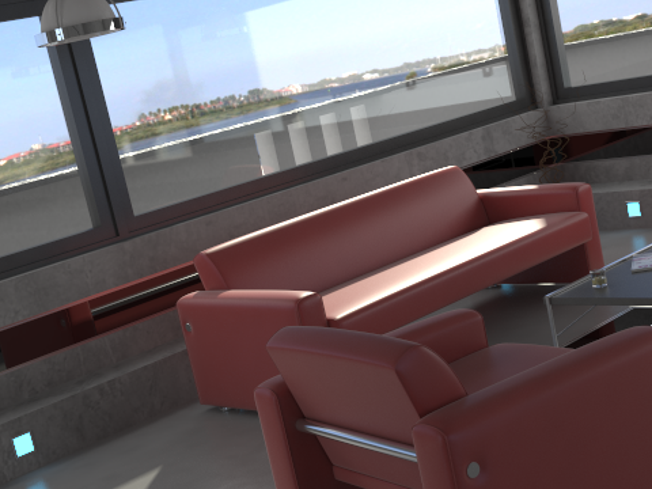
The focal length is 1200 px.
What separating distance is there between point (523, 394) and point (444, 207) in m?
4.14

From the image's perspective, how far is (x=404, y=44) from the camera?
908 centimetres

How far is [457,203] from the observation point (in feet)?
25.9

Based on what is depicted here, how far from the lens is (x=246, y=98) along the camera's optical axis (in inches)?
316

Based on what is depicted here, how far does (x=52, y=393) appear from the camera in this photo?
6.67 metres

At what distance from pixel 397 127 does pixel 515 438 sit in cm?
551

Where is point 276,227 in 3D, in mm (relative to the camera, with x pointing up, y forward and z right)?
(97, 7020, -288)

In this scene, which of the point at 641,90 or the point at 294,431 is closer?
the point at 294,431

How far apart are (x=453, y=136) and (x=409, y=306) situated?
125 inches

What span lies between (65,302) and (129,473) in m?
1.34

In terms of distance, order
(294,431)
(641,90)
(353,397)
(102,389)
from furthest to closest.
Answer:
1. (641,90)
2. (102,389)
3. (294,431)
4. (353,397)

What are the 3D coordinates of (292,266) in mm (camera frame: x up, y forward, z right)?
(-130, 6910, -191)

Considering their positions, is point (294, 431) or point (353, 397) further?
point (294, 431)

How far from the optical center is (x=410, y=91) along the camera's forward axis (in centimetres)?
912

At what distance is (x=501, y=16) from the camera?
389 inches

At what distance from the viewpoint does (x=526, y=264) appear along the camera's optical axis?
23.1 feet

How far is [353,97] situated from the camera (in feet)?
28.6

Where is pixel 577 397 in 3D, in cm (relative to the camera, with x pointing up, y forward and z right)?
(-49, 384, 81)

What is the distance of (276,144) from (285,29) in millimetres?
795

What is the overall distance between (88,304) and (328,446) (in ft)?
9.58

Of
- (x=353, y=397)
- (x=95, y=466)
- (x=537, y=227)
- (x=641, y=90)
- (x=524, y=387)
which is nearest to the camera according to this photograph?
(x=524, y=387)

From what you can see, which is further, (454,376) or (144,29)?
(144,29)

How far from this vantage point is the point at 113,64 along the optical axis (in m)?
7.33
